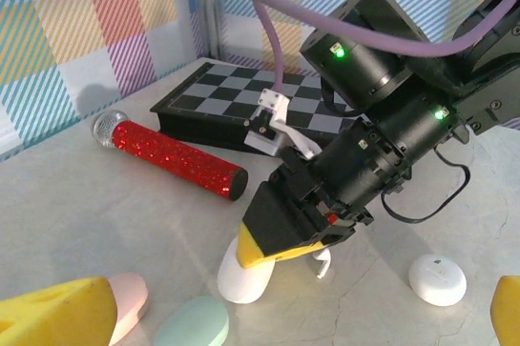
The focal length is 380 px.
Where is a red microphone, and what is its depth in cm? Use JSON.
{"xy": [219, 175], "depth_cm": 41.5}
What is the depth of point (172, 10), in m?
0.71
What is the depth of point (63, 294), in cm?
7.9
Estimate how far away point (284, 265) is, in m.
0.36
